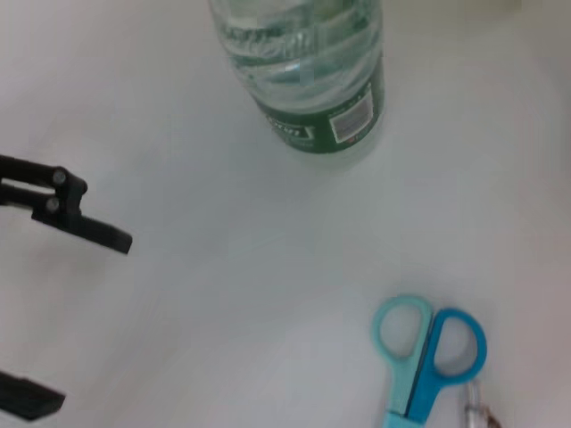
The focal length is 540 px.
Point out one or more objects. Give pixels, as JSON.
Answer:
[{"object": "water bottle", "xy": [313, 71]}]

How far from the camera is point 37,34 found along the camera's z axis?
338mm

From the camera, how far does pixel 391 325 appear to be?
0.266 metres

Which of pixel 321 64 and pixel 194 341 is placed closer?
pixel 321 64

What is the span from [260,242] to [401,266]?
7.4 cm

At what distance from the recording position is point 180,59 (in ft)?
1.041

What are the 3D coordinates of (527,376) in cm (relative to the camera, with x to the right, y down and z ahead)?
(10.9, 7.4, 25.1)

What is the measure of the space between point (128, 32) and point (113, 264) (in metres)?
0.140

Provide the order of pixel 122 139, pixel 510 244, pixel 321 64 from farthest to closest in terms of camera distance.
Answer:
pixel 122 139 > pixel 510 244 > pixel 321 64

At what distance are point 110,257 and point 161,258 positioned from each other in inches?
1.18

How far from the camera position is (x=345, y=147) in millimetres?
257

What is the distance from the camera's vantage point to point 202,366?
0.910 ft

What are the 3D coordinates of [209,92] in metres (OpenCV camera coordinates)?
(-0.047, -0.070, 0.309)

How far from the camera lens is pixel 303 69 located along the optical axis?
184 millimetres

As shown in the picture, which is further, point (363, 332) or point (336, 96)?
point (363, 332)

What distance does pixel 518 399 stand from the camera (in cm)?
25.0

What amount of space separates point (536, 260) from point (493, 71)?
0.328 ft

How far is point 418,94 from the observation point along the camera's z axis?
0.944ft
